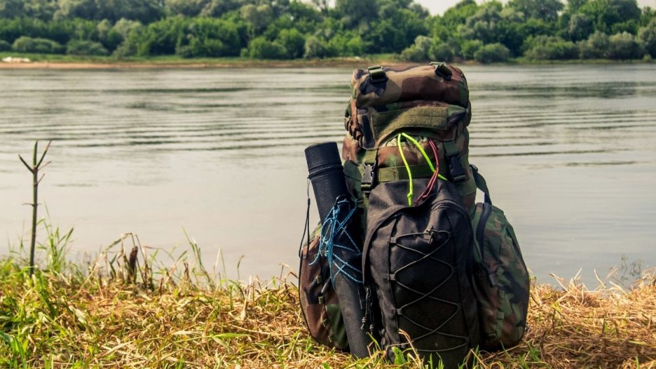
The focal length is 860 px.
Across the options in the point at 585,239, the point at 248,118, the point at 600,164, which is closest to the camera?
the point at 585,239

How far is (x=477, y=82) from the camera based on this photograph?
47125 millimetres

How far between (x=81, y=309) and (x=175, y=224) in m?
4.05

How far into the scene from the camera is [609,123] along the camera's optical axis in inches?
788

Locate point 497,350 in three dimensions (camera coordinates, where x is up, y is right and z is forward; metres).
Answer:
(-0.76, 0.78, 3.95)

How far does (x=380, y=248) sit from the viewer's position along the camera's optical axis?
369 cm

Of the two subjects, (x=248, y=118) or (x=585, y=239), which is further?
(x=248, y=118)

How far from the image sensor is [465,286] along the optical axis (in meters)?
3.71

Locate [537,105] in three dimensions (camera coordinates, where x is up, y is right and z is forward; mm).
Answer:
(2453, 6477, 26672)

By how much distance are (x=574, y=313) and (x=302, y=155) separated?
10.4 meters

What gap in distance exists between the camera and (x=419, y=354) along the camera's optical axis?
3773mm

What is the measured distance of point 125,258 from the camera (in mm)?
5660

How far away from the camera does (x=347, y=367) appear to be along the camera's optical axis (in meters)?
3.78

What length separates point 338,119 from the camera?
21.8m

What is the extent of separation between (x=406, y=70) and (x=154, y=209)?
608 cm

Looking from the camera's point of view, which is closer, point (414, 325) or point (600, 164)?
point (414, 325)

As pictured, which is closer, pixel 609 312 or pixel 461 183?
pixel 461 183

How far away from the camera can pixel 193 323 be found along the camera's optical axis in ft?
14.7

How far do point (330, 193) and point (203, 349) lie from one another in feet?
3.17

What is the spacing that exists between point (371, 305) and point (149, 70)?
3077 inches

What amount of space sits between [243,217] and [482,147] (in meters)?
7.41

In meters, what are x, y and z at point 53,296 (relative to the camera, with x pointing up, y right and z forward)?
(-0.62, -1.52, 4.77)

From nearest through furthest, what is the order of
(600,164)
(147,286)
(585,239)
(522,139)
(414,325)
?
(414,325)
(147,286)
(585,239)
(600,164)
(522,139)
